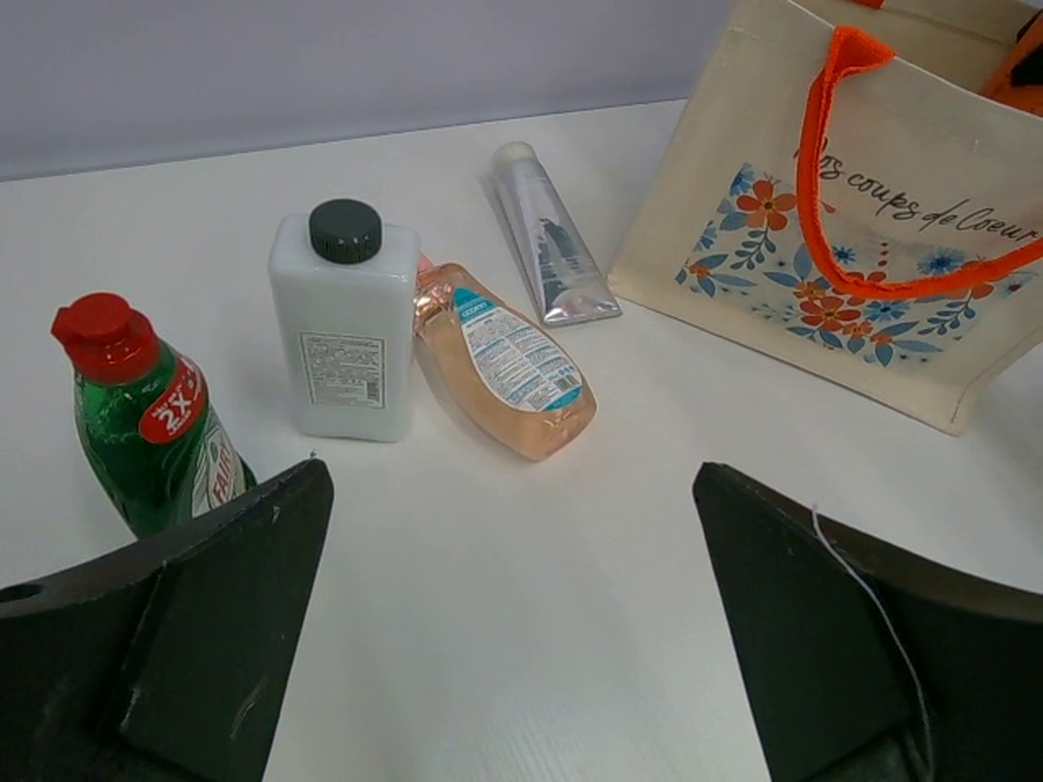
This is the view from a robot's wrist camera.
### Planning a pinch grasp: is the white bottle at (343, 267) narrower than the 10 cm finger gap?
Yes

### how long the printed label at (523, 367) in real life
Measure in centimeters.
10.0 cm

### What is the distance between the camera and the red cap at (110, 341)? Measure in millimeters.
229 mm

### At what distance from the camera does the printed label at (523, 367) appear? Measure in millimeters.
444 mm

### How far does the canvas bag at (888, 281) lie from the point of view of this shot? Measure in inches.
19.1 in

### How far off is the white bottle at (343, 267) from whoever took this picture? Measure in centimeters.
31.6 cm

